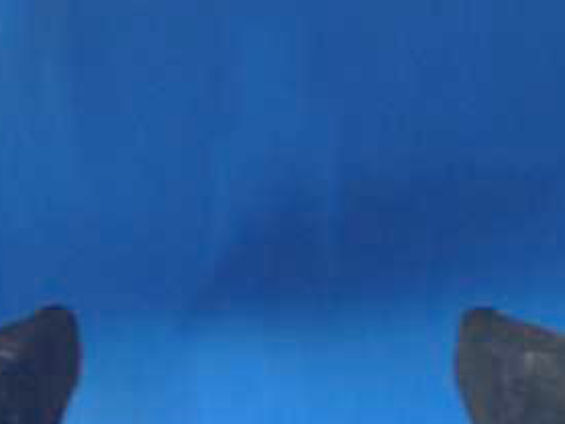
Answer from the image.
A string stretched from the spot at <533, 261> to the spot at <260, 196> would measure 3.8 centimeters.
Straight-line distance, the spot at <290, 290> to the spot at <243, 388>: 1.5 centimeters.
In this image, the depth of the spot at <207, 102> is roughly 17.7 centimeters.
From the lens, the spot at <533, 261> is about 18.1 centimeters away.
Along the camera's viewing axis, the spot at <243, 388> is 18.3 centimeters out.
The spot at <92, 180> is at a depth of 17.8 centimeters.
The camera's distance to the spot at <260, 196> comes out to 17.9 centimeters.
